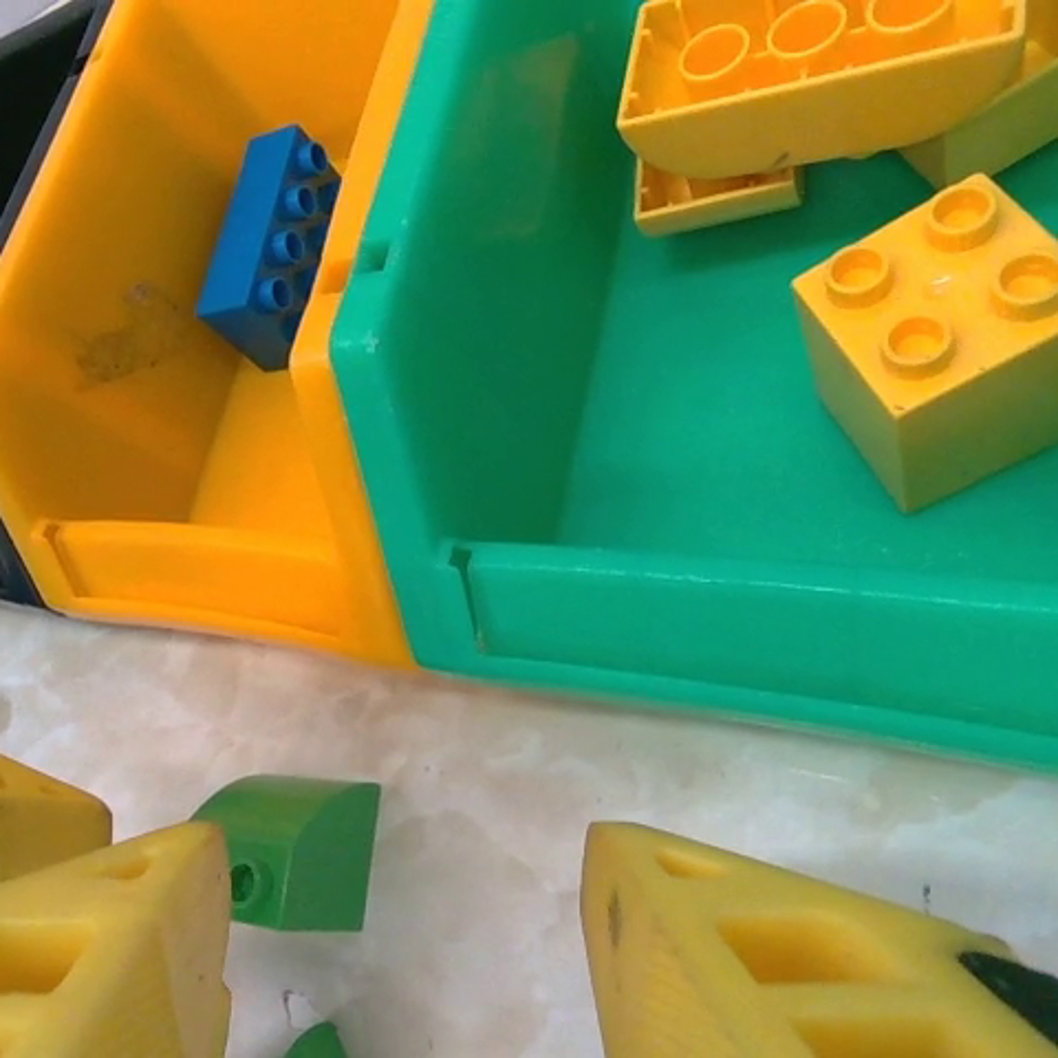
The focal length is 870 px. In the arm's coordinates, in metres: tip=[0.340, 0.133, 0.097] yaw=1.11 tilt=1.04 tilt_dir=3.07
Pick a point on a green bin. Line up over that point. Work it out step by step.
Green bin: at (688, 596)
Spot straight below the gripper: (657, 910)
Gap right in the picture ~ 0.024 m
Gap up in the picture ~ 0.041 m
Picture right, in the arm's axes = (cos(yaw), sin(yaw)) = (cos(1.11), sin(1.11)) = (0.445, 0.896)
Picture up, in the arm's axes = (-sin(yaw), cos(yaw)) = (-0.896, 0.445)
Move = gap right * picture right + gap up * picture up = 0.024 * (0.445, 0.896) + 0.041 * (-0.896, 0.445) = (-0.026, 0.040) m
Target = tip + move = (0.340, 0.133) + (-0.026, 0.040) = (0.314, 0.173) m
Length of the move = sqrt((-0.026)**2 + 0.040**2) = 0.048 m
Already lined up (within 0.02 m)? 0.048 >= 0.02, so no
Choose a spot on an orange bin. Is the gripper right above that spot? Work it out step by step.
Orange bin: at (203, 563)
Spot straight below the gripper: (657, 910)
Gap right in the picture ~ -0.077 m
Gap up in the picture ~ 0.072 m
Picture right, in the arm's axes = (cos(yaw), sin(yaw)) = (cos(1.11), sin(1.11)) = (0.445, 0.896)
Picture up, in the arm's axes = (-sin(yaw), cos(yaw)) = (-0.896, 0.445)
Move = gap right * picture right + gap up * picture up = -0.077 * (0.445, 0.896) + 0.072 * (-0.896, 0.445) = (-0.099, -0.037) m
Target = tip + move = (0.340, 0.133) + (-0.099, -0.037) = (0.241, 0.096) m
Length of the move = sqrt((-0.099)**2 + (-0.037)**2) = 0.106 m
Lined up (within 0.02 m)? 0.106 >= 0.02, so no
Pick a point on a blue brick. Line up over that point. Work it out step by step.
Blue brick: at (274, 239)
Spot straight below the gripper: (657, 910)
Gap right in the picture ~ -0.072 m
Gap up in the picture ~ 0.174 m
Picture right, in the arm's axes = (cos(yaw), sin(yaw)) = (cos(1.11), sin(1.11)) = (0.445, 0.896)
Picture up, in the arm's axes = (-sin(yaw), cos(yaw)) = (-0.896, 0.445)
Move = gap right * picture right + gap up * picture up = -0.072 * (0.445, 0.896) + 0.174 * (-0.896, 0.445) = (-0.188, 0.013) m
Target = tip + move = (0.340, 0.133) + (-0.188, 0.013) = (0.152, 0.146) m
Length of the move = sqrt((-0.188)**2 + 0.013**2) = 0.188 m
Already lined up (within 0.02 m)? 0.188 >= 0.02, so no
